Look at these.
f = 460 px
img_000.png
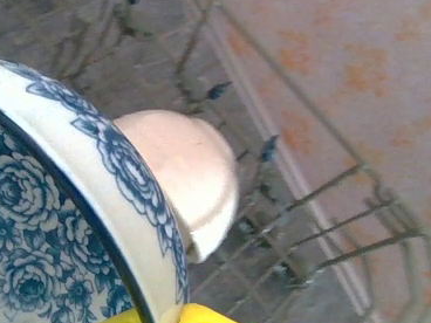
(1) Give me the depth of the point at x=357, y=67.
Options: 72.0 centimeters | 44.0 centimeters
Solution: 44.0 centimeters
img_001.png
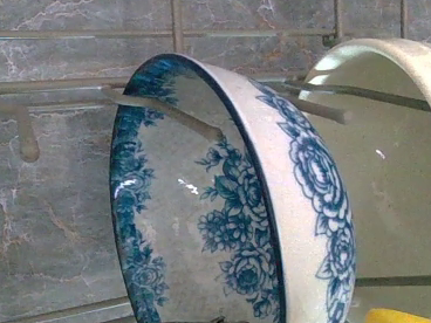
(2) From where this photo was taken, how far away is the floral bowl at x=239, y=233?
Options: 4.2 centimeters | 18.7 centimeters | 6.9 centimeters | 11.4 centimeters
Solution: 18.7 centimeters
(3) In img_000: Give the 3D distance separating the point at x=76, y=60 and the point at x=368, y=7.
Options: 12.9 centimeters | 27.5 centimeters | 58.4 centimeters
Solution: 27.5 centimeters
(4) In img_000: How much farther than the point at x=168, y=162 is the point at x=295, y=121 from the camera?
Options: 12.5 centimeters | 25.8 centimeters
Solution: 25.8 centimeters
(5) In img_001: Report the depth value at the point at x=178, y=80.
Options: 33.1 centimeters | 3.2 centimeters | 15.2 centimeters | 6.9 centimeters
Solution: 15.2 centimeters
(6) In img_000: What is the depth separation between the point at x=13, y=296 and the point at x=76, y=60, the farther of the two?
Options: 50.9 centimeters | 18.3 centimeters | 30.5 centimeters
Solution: 30.5 centimeters
